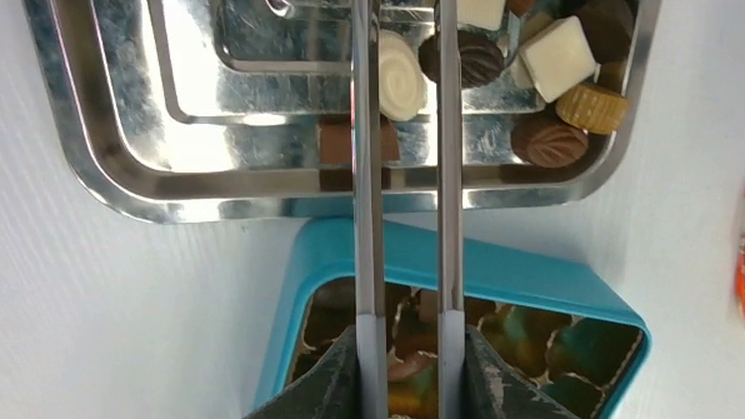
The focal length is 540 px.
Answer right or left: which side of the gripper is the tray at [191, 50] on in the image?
Left.

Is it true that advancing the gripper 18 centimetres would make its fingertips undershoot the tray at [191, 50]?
Nope.

